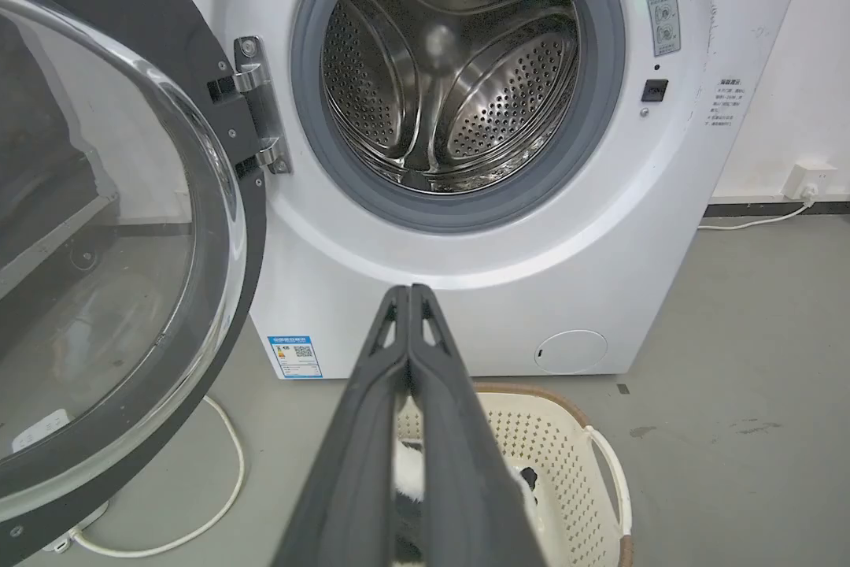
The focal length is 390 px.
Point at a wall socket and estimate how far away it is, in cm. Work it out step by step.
Location: (812, 174)
Endpoints: (800, 199), (818, 162)
Size in pixels = √((818 − 800)² + (199 − 162)²) = 41 px
True size ≈ 10.2 cm
Distance = focal length × true size / size in pixels = 390 × 10.2 / 41 = 97.0 cm
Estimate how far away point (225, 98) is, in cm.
35.5
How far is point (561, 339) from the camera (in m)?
0.597
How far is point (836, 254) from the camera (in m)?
0.903
